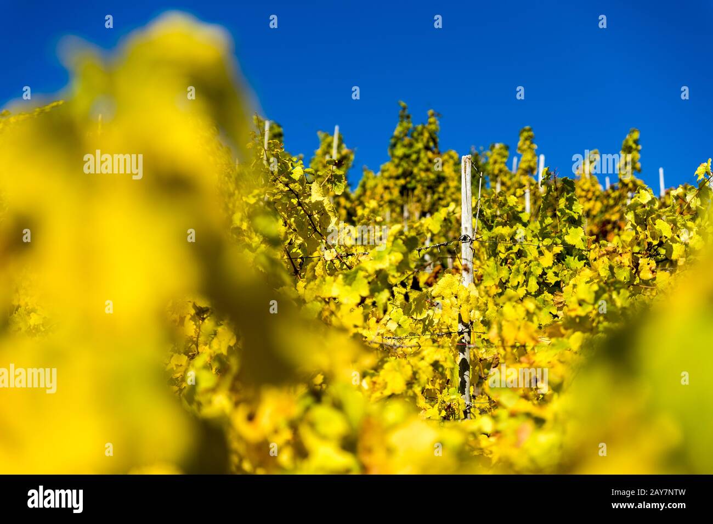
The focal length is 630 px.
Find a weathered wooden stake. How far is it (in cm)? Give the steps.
Location: (464, 281)
Edges: (464, 416), (466, 155)
Size in the image = √((466 - 464)² + (416 - 155)²) = 261 px
Real size ≈ 160.0 cm
Distance = focal length × real size / size in the image = 630 × 160.0 / 261 = 386.2 cm
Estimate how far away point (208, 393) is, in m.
1.596
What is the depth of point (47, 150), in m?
1.483
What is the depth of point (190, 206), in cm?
146.3
